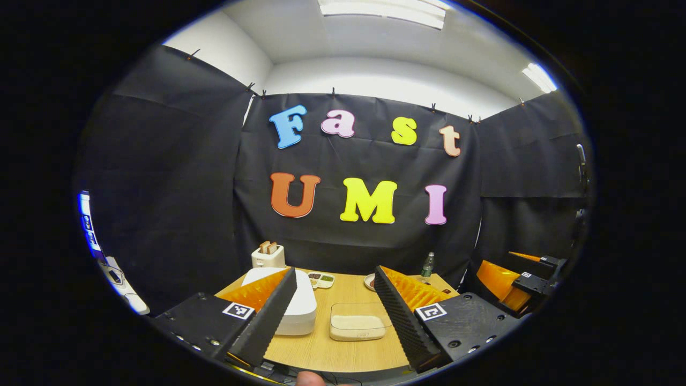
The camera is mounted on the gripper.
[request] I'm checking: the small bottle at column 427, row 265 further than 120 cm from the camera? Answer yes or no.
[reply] no
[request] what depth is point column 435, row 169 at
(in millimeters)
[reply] 944 mm
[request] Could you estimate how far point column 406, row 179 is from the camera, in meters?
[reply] 1.002 m
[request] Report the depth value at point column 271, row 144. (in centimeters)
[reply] 100.1 cm
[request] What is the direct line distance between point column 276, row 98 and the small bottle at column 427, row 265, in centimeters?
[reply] 155.8 cm
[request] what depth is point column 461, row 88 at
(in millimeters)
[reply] 948 mm
